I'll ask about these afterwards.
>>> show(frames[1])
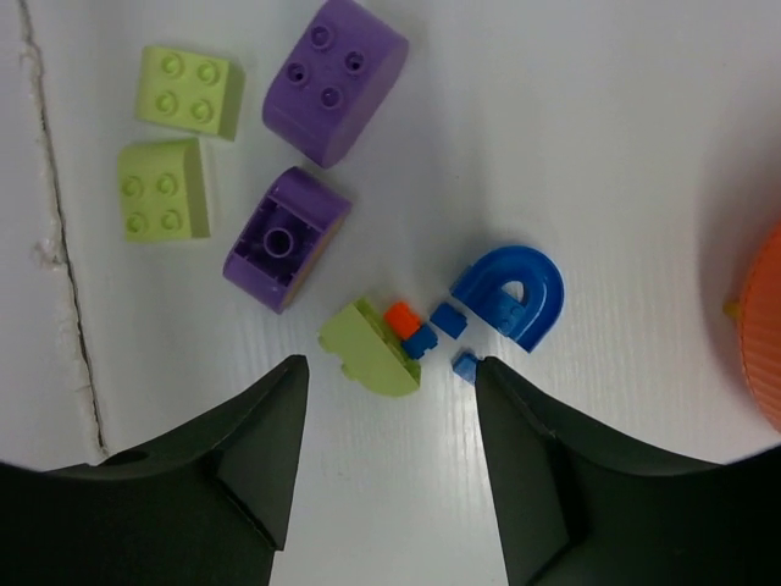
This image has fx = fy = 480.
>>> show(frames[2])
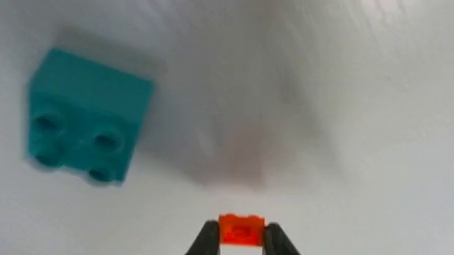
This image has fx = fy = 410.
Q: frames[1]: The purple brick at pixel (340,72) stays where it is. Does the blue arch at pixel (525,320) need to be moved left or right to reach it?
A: left
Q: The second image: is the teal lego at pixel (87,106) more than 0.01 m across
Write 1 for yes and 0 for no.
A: 1
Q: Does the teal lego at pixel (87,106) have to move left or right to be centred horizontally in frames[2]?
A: right
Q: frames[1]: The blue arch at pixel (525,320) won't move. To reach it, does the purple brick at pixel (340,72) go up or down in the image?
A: down
